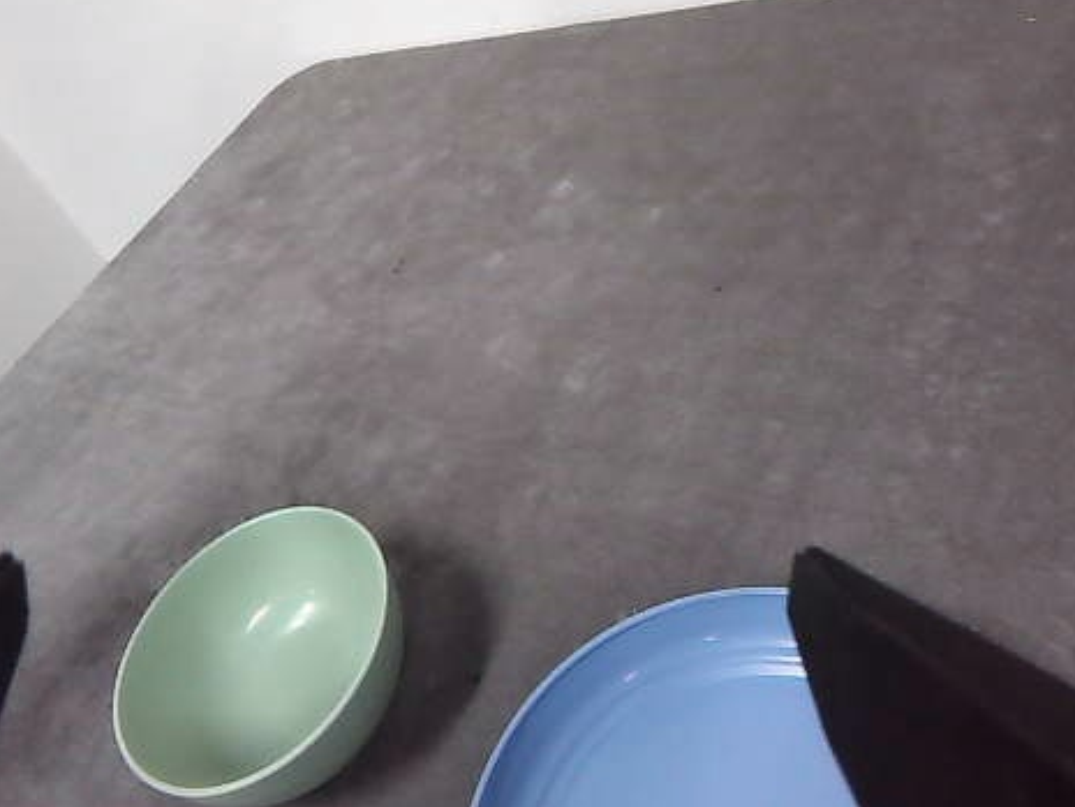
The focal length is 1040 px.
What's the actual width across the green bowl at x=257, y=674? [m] I'd say 0.135 m.
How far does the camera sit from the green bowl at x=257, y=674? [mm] 509 mm.
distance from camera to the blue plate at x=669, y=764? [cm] The depth is 38.5 cm.
